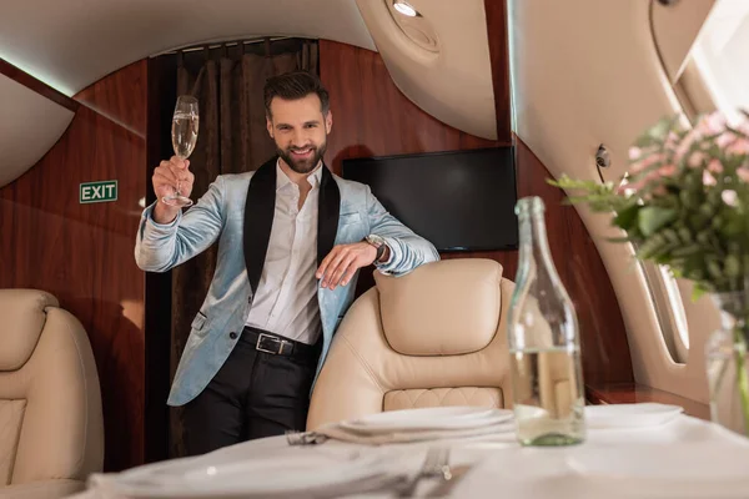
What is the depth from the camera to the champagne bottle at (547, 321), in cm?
81.2
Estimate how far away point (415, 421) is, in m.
0.893
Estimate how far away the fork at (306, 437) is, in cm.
89.5
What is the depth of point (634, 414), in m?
0.863
